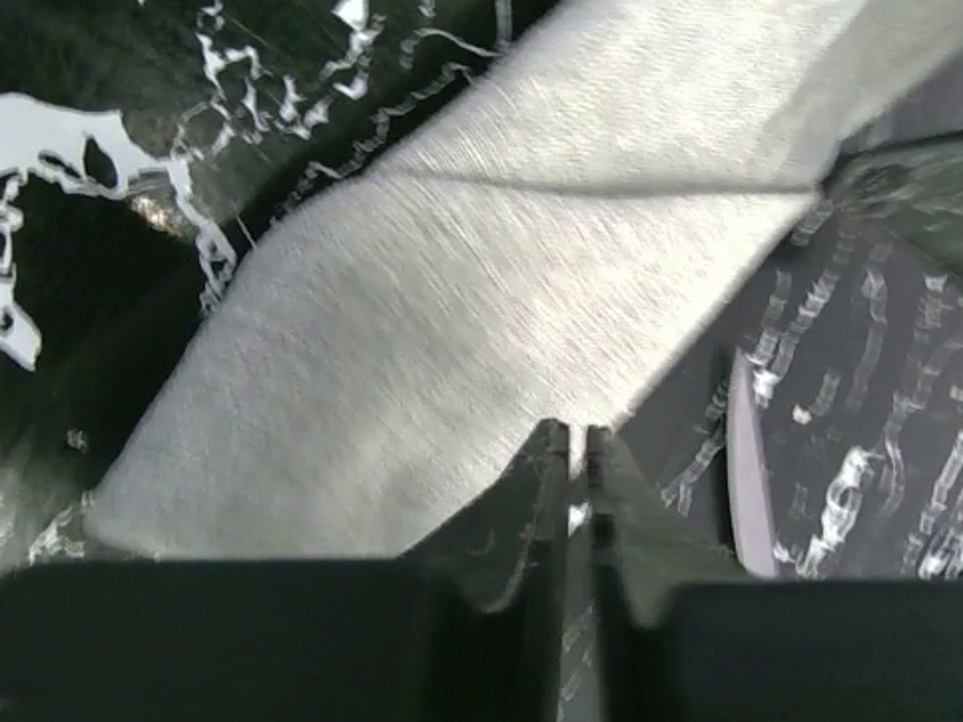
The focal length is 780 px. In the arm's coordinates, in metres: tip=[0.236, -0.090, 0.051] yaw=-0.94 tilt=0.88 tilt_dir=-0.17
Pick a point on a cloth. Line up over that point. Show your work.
Cloth: at (533, 256)
Spot straight below the gripper: (504, 404)
Offset right in the picture ≈ 0.004 m
Offset up in the picture ≈ 0.033 m
Picture right, in the arm's axes = (cos(yaw), sin(yaw)) = (cos(-0.94), sin(-0.94)) = (0.590, -0.808)
Picture up, in the arm's axes = (-sin(yaw), cos(yaw)) = (0.808, 0.590)
Move = offset right × picture right + offset up × picture up = 0.004 × (0.590, -0.808) + 0.033 × (0.808, 0.590) = (0.029, 0.016) m
Target = tip + move = (0.236, -0.090) + (0.029, 0.016) = (0.265, -0.074) m
Length of the move = √(0.029² + 0.016²) = 0.033 m
Lined up already (within 0.02 m)? 0.033 ≥ 0.02, so no
